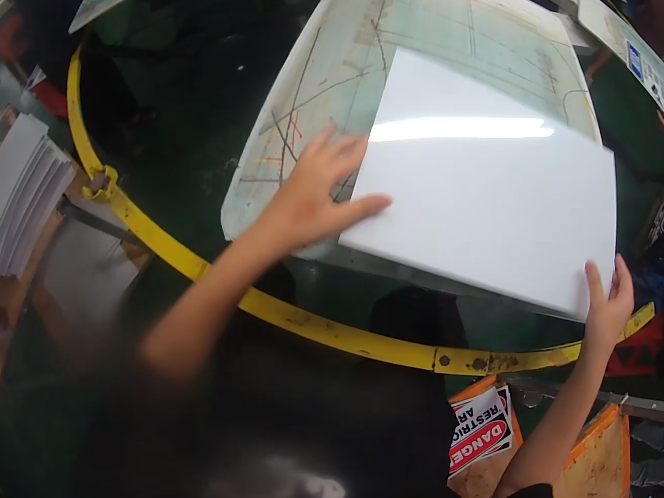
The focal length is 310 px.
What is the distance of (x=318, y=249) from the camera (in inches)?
13.92

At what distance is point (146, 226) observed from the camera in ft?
1.67

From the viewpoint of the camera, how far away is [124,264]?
3.319 ft

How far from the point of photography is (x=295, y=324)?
1.558 feet

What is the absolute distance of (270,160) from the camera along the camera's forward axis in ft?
1.24

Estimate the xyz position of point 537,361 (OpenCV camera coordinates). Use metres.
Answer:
(0.376, 0.206, 0.457)

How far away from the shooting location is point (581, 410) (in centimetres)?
24.0

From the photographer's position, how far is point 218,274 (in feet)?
0.87

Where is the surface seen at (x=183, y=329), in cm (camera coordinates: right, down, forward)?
(-13.6, 7.2, 25.7)

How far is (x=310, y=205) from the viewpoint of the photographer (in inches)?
10.22

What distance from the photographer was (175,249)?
1.613ft

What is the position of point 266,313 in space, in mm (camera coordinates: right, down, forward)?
(-103, 100, 479)
